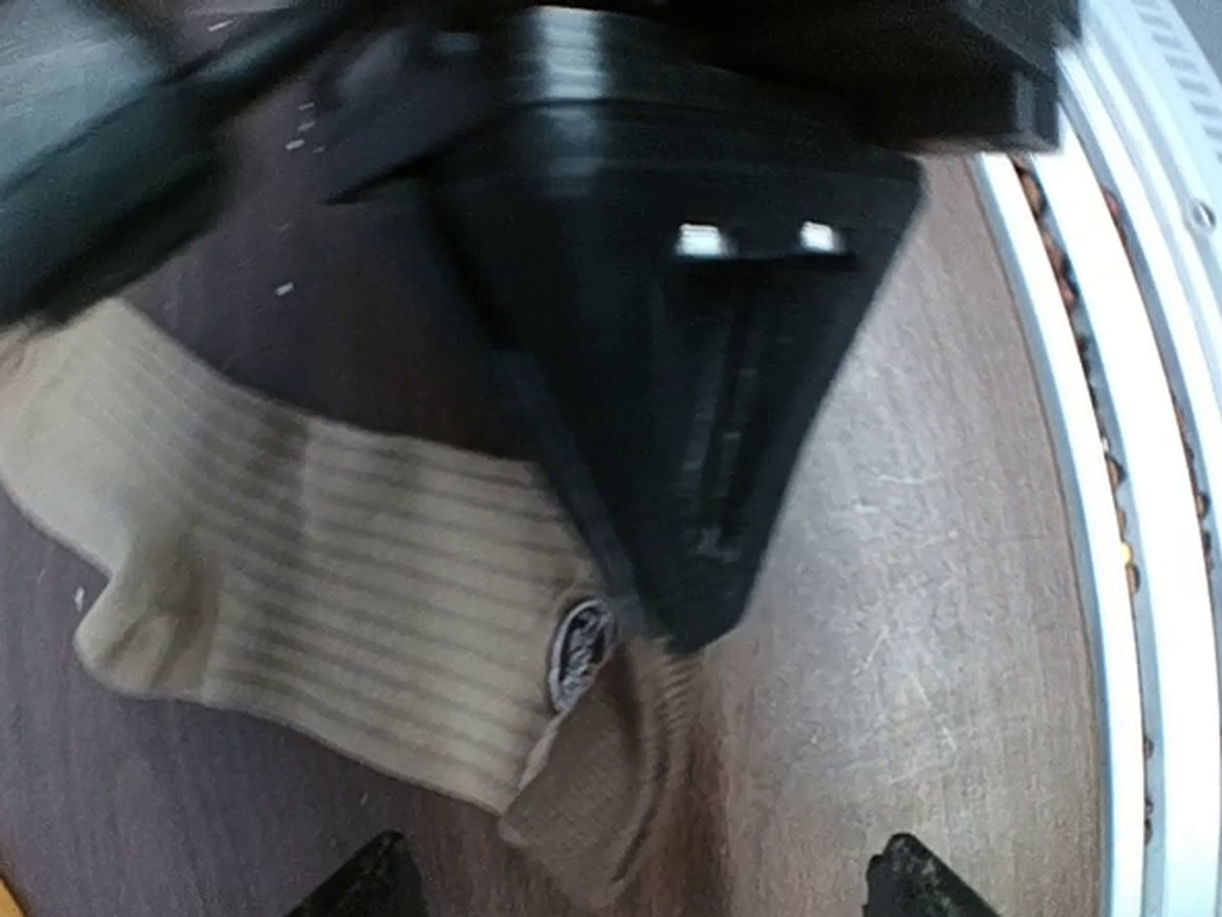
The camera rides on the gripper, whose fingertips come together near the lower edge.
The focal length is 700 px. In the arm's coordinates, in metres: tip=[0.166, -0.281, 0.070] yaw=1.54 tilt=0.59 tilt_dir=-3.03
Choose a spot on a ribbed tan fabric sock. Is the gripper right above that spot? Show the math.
Ribbed tan fabric sock: at (364, 589)
Spot straight below the gripper: (669, 787)
Offset right in the image ≈ -0.075 m
Offset up in the image ≈ 0.045 m
Image right, in the arm's axes = (cos(yaw), sin(yaw)) = (cos(1.54), sin(1.54)) = (0.031, 1.000)
Image up, in the arm's axes = (-sin(yaw), cos(yaw)) = (-1.000, 0.031)
Move = offset right × image right + offset up × image up = -0.075 × (0.031, 1.000) + 0.045 × (-1.000, 0.031) = (-0.047, -0.074) m
New position = tip + move = (0.166, -0.281) + (-0.047, -0.074) = (0.119, -0.355) m
Distance to move = √((-0.047)² + (-0.074)²) = 0.088 m
Lined up (within 0.02 m)? 0.088 ≥ 0.02, so no
